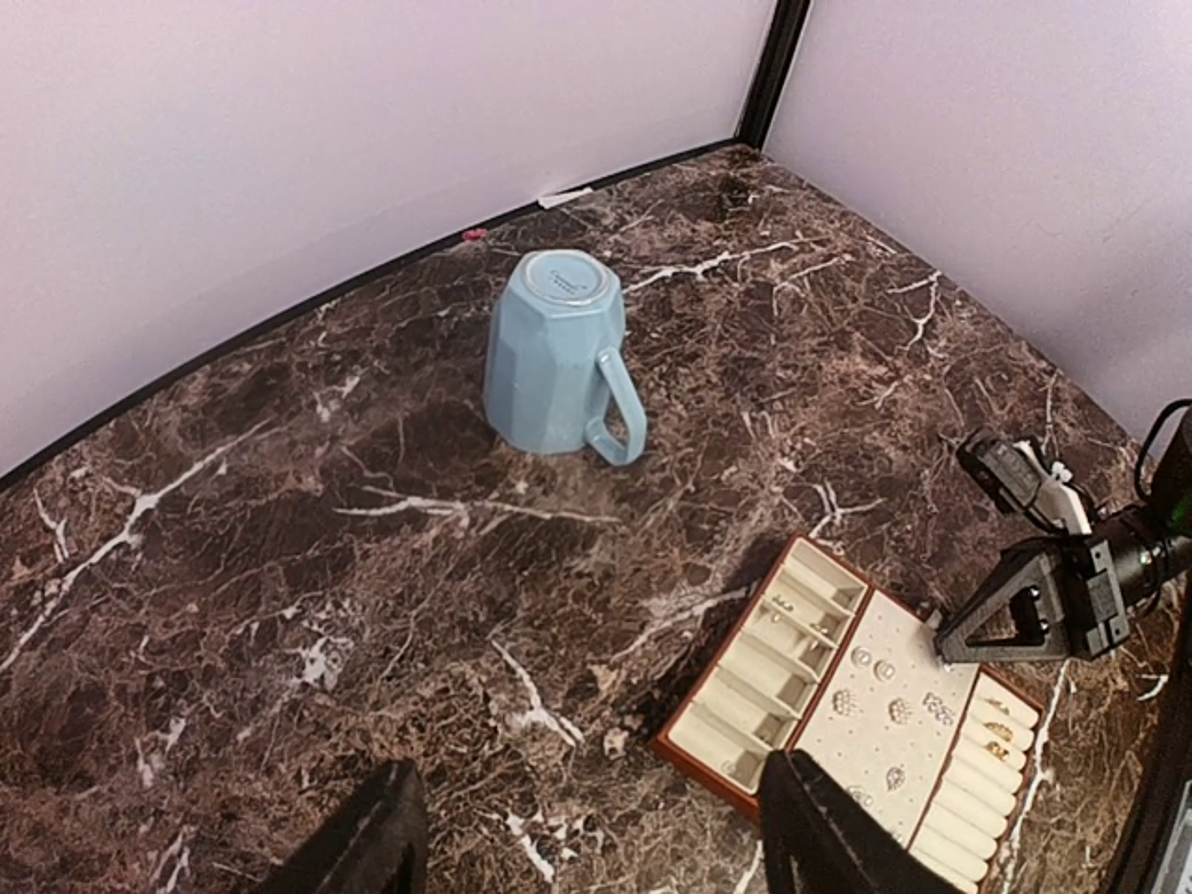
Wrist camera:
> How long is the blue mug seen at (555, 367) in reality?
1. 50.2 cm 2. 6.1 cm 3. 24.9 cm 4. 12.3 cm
4
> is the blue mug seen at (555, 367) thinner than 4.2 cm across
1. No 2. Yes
1
